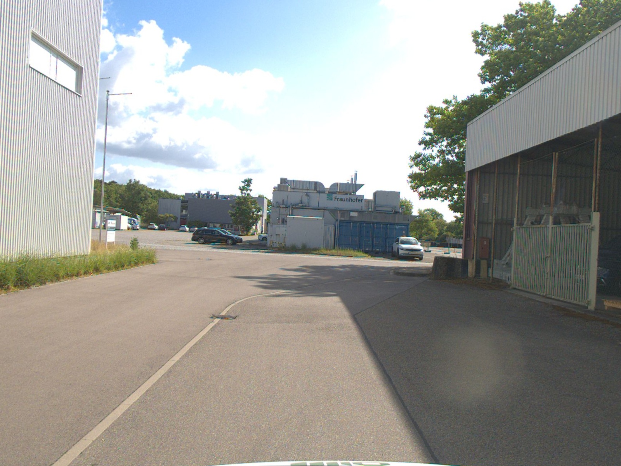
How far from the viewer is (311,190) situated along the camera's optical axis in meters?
64.8

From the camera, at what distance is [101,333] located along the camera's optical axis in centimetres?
913

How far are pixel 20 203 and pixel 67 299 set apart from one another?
273 inches

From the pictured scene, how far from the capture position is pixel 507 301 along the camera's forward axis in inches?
606

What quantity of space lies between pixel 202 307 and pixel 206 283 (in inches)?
192

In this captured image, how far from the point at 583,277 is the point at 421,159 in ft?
67.8

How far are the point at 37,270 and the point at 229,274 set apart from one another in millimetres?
8517

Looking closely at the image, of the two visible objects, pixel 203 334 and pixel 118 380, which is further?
pixel 203 334

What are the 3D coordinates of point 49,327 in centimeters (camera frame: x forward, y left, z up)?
(922, 385, -133)

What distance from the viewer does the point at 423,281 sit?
21.4 m

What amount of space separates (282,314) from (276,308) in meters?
0.98

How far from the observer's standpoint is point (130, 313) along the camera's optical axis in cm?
1132

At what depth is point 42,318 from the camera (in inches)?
396

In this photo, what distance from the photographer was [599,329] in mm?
10852

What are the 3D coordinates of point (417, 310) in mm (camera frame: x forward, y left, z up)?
(13071, -2215, -1532)

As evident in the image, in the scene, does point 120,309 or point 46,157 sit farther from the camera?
point 46,157

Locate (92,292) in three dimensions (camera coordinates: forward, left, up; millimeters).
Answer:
(13923, 4842, -1255)

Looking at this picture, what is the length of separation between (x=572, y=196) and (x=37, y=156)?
1904 cm

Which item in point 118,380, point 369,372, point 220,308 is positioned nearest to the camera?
point 118,380

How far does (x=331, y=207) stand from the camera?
192 ft

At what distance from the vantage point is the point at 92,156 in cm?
2383

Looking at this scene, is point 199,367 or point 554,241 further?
point 554,241

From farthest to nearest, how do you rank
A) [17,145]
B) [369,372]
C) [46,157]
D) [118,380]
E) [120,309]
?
[46,157] > [17,145] > [120,309] > [369,372] > [118,380]
